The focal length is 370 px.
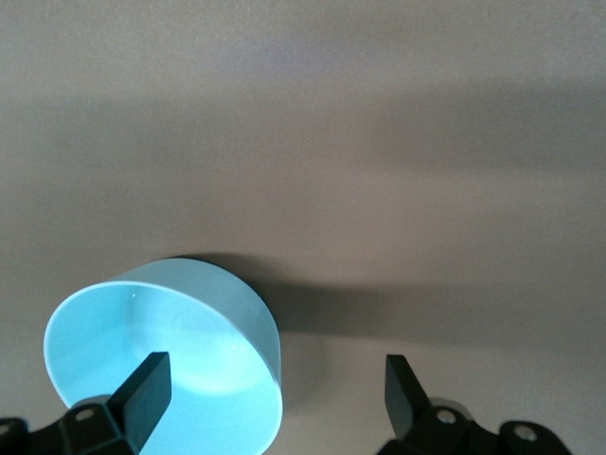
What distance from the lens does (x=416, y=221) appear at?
0.17 meters

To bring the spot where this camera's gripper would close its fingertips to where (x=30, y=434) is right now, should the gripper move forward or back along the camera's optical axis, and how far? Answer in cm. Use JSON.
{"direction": "back", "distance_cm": 6.1}

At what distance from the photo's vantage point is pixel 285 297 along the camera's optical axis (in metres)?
0.19

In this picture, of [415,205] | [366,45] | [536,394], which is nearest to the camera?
[366,45]

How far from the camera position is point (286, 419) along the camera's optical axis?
232 mm

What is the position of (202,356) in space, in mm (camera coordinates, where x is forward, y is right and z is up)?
(220, -62, -77)

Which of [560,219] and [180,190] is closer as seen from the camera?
[560,219]

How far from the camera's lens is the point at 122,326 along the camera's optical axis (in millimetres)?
214

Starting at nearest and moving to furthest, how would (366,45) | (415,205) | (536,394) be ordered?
1. (366,45)
2. (415,205)
3. (536,394)

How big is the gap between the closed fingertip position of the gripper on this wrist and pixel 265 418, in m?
0.05

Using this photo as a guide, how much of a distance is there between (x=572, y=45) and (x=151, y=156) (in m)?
0.18

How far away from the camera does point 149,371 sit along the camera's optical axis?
0.13 m

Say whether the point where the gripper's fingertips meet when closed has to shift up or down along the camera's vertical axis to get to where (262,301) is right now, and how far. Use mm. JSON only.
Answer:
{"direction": "up", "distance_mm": 22}

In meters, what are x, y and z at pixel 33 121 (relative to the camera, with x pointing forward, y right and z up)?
(0.179, -0.134, 0.053)

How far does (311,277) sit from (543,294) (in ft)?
0.36

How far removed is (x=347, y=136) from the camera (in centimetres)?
15.6

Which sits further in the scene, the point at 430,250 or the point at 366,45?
the point at 430,250

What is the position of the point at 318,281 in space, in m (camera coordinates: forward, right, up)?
(0.187, 0.007, -0.026)

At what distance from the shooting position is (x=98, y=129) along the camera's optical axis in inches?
6.88

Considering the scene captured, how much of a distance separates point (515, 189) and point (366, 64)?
8.0 centimetres

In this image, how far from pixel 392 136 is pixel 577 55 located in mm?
70

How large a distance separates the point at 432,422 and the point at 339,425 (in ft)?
0.46

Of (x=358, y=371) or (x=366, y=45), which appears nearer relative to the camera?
(x=366, y=45)

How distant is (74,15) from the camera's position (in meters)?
0.16

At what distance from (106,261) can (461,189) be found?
19.0 centimetres

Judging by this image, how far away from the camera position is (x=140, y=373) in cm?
13.0

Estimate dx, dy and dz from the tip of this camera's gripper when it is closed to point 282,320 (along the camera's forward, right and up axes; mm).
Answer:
(37, -2, 9)
